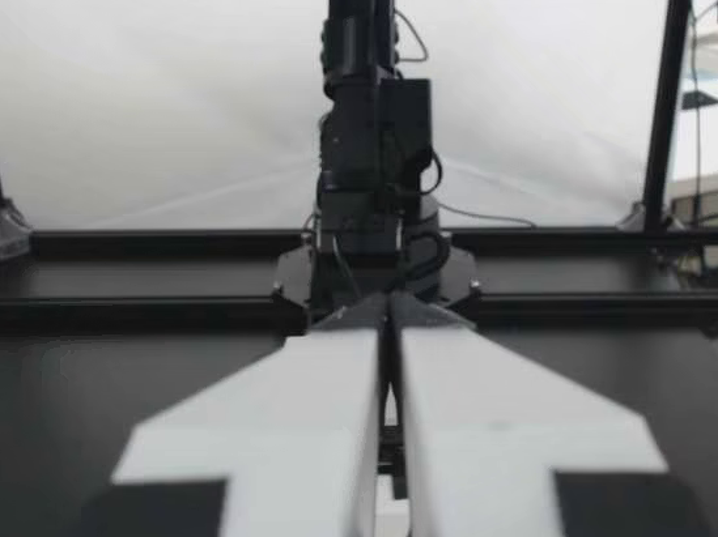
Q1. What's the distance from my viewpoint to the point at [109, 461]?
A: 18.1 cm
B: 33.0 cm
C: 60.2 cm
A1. C: 60.2 cm

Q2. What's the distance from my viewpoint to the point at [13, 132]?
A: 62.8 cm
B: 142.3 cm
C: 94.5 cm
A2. C: 94.5 cm

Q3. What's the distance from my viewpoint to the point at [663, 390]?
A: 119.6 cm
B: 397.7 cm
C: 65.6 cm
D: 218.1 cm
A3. C: 65.6 cm

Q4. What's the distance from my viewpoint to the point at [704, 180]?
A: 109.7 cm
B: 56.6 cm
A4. A: 109.7 cm

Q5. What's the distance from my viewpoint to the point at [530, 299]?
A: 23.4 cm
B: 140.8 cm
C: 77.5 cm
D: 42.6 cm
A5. C: 77.5 cm

